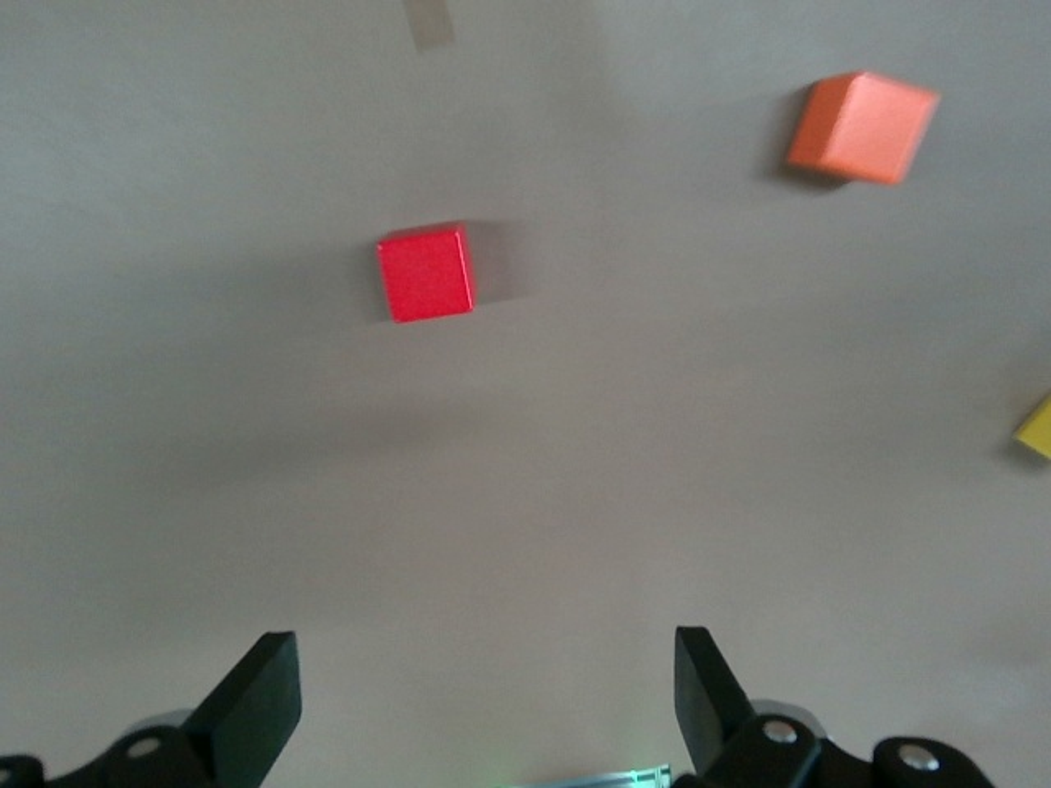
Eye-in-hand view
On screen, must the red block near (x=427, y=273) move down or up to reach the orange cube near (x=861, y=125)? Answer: up
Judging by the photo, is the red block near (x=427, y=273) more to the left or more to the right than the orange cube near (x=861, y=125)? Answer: left
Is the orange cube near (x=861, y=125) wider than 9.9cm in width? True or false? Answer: False.
